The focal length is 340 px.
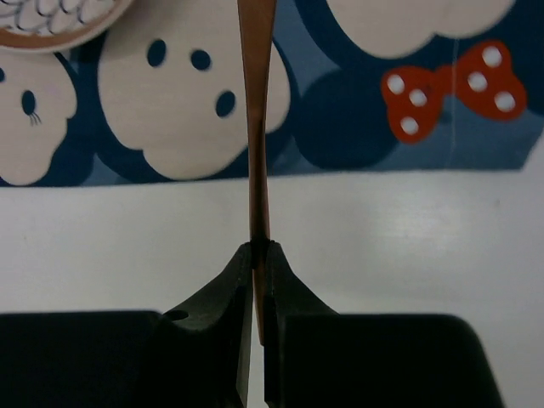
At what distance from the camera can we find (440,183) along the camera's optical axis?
0.227 m

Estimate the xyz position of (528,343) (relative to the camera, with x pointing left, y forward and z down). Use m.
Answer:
(-0.190, 0.248, 0.102)

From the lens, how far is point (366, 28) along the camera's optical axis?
20.7 centimetres

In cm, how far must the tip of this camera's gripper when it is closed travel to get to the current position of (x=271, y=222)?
10.5

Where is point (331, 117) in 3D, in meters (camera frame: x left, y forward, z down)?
(-0.038, 0.223, -0.059)

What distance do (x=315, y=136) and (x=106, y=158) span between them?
6.34 inches

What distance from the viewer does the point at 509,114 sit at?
0.201 meters

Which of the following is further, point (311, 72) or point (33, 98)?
point (33, 98)

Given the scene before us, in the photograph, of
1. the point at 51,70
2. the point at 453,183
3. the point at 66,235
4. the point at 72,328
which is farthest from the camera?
the point at 66,235

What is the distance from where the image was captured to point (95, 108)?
24.9 centimetres

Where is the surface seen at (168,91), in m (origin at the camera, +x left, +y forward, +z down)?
(0.074, 0.237, -0.082)

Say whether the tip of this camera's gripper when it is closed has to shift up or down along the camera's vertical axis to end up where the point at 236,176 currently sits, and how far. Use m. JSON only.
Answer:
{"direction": "up", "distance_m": 0.041}

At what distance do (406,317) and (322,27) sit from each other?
217mm

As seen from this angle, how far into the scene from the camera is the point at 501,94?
0.201 metres

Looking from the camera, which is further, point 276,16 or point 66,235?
point 66,235

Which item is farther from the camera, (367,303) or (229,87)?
(367,303)

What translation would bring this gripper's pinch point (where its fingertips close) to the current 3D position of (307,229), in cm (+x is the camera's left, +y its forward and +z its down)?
(-3.0, 10.2, -0.2)

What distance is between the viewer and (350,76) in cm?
21.5

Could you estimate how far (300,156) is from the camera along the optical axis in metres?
0.234

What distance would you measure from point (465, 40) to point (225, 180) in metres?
0.178

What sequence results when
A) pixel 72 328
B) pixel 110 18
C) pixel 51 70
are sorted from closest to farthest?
pixel 72 328, pixel 110 18, pixel 51 70

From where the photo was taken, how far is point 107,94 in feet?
0.803

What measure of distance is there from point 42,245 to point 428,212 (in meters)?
0.318

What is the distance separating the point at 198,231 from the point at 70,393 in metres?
0.239

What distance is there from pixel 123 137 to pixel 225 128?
8.0 cm

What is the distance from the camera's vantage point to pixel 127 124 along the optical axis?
24.9cm

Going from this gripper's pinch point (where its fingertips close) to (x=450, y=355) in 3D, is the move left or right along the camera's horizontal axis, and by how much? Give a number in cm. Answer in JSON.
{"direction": "right", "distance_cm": 2.2}
